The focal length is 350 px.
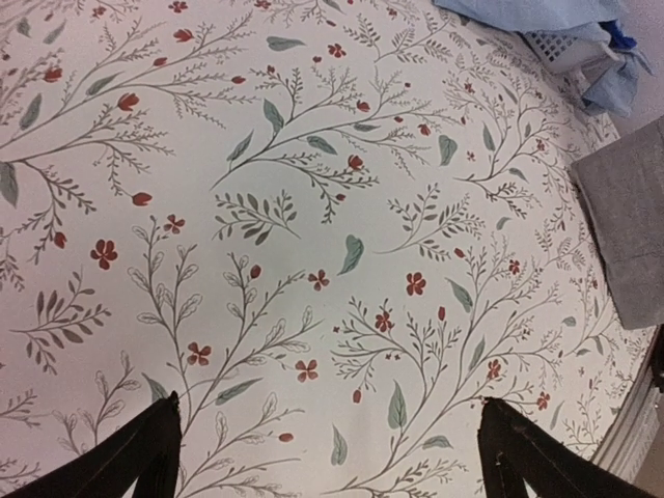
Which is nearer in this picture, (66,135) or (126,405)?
(126,405)

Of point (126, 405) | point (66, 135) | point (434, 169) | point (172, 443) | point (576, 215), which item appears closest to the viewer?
point (172, 443)

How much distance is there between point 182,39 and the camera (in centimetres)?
22.6

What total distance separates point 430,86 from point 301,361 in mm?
258

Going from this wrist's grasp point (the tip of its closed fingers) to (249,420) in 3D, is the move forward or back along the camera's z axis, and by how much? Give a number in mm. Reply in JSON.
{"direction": "forward", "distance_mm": 85}

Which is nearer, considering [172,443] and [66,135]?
[172,443]

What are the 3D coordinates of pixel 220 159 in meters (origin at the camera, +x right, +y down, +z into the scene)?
(-0.069, -0.054, 0.213)

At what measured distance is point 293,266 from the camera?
211 mm

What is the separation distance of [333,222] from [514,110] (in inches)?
10.37

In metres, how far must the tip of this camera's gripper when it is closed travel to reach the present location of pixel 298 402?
0.106

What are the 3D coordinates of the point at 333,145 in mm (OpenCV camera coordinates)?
(3, -69, 242)

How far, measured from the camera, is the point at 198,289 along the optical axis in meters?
0.189

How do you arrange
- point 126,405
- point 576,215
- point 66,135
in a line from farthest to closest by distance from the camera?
point 576,215 → point 66,135 → point 126,405

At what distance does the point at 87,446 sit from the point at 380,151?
27.4 cm

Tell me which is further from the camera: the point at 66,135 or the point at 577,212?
the point at 577,212

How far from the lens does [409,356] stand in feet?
0.721

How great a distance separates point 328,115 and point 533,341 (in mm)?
249

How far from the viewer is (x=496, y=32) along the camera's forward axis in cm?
37.8

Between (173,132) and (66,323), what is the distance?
0.442ft

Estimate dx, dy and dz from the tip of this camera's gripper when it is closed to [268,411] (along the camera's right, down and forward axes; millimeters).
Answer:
(-35, 43, 90)

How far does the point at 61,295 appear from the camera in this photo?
0.160 metres

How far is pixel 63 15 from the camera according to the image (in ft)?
0.645

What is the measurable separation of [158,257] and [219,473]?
0.128m

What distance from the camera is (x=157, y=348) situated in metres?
0.173

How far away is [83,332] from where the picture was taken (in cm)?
16.0

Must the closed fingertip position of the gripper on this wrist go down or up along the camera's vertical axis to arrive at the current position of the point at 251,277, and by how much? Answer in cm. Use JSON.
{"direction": "up", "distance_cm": 3.3}

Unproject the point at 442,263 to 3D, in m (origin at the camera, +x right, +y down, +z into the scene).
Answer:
(0.082, 0.014, 0.247)
